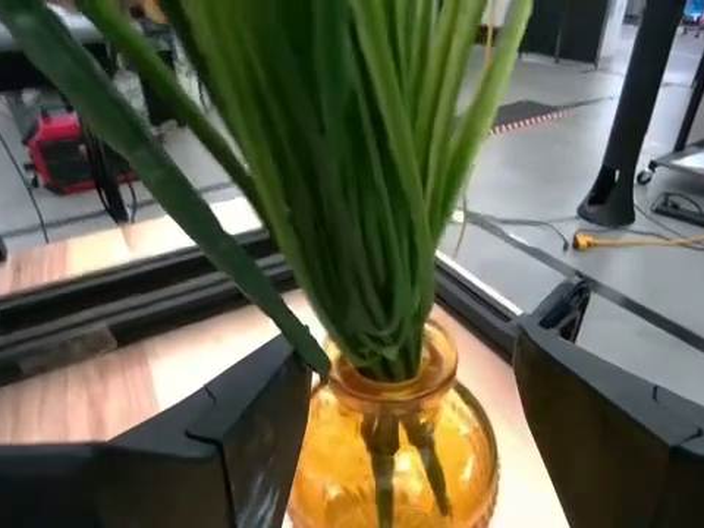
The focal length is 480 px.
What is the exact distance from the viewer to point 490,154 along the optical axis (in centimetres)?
320.1

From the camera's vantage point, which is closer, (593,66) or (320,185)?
(320,185)

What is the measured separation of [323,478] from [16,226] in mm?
2485

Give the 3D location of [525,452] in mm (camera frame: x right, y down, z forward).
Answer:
(87, 94, 231)

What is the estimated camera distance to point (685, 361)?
1.55 m

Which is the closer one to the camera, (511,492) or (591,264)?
(511,492)

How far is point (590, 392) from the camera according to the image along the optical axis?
72mm

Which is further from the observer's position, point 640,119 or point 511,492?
point 640,119

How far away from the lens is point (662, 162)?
2.74 metres

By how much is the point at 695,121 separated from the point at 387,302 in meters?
4.13

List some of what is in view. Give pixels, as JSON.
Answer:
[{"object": "amber glass vase", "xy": [393, 439]}]

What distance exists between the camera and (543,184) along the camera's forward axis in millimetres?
2781

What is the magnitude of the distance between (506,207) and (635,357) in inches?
45.87

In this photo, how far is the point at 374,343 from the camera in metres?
0.09

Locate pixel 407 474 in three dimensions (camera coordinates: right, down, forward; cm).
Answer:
(1.2, 4.6, 10.2)

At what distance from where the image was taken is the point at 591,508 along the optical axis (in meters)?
0.07

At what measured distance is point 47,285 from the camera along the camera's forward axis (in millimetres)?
328

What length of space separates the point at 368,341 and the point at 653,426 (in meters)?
0.05
